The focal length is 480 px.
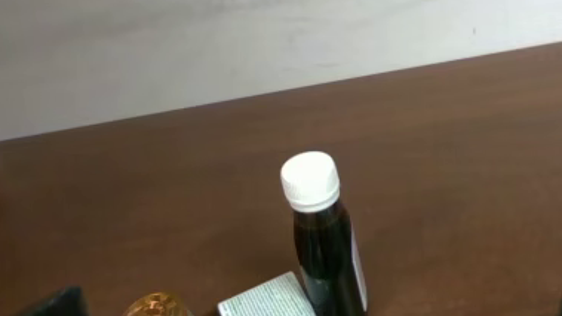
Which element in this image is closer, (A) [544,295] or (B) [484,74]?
(A) [544,295]

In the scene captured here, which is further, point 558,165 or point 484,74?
point 484,74

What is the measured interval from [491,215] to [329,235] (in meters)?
0.155

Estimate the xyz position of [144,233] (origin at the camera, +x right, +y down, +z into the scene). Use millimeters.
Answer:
(-120, 67, 446)

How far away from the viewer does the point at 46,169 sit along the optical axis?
61.6 cm

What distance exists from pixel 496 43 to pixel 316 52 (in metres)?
0.228

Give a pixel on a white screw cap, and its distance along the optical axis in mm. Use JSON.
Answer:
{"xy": [312, 181], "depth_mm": 249}

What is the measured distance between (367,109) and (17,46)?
466 mm

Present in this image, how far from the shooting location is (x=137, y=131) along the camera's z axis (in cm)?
64.8

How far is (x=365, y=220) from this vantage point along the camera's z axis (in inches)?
15.07

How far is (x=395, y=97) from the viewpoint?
1.802ft

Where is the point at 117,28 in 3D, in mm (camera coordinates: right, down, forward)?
(-206, -165, 628)

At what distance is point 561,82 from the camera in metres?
0.485

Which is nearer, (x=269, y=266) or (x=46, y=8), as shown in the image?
(x=269, y=266)

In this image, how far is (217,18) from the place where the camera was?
60.5 cm

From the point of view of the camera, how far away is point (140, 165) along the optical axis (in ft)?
1.841

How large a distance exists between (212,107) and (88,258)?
0.912ft

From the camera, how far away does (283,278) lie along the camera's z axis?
1.006 feet
